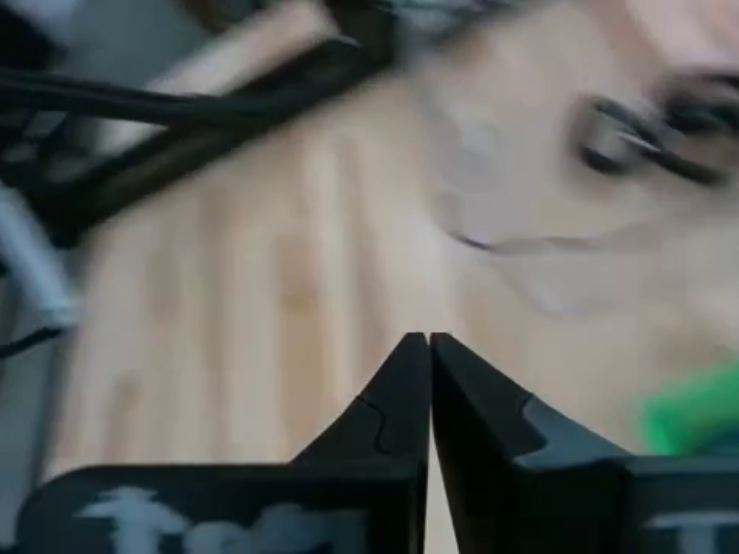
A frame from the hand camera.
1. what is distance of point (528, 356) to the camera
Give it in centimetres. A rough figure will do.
Roughly 28 centimetres.
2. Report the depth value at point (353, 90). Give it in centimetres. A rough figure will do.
It's 44 centimetres away.
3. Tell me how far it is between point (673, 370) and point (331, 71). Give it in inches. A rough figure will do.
Close to 14 inches.
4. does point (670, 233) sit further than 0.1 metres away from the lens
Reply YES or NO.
YES
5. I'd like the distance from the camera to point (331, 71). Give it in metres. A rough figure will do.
Somewhere near 0.44 metres.
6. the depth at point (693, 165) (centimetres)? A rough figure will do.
Somewhere near 27 centimetres.
